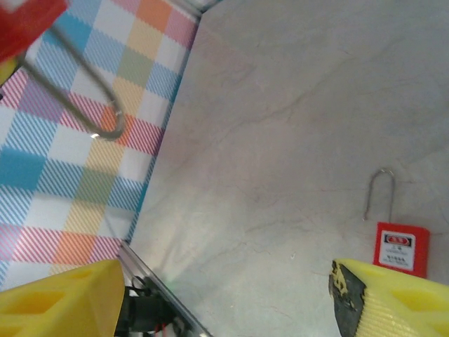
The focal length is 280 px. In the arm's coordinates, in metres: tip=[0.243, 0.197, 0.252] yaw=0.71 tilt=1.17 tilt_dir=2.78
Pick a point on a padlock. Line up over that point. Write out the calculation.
Padlock: at (401, 250)
Going straight down, the gripper lands at: (435, 296)
Gap right in the picture ≈ -0.009 m
Gap up in the picture ≈ 0.038 m
Picture right, in the arm's axes = (cos(yaw), sin(yaw)) = (cos(0.71), sin(0.71)) = (0.758, 0.652)
Picture up, in the arm's axes = (-sin(yaw), cos(yaw)) = (-0.652, 0.758)
Move = gap right · picture right + gap up · picture up = -0.009 · (0.758, 0.652) + 0.038 · (-0.652, 0.758) = (-0.032, 0.023) m
Target = tip + move = (0.243, 0.197) + (-0.032, 0.023) = (0.211, 0.220) m
Distance to move = √((-0.032)² + 0.023²) = 0.039 m
Lined up to begin with (within 0.02 m)? 0.039 ≥ 0.02, so no
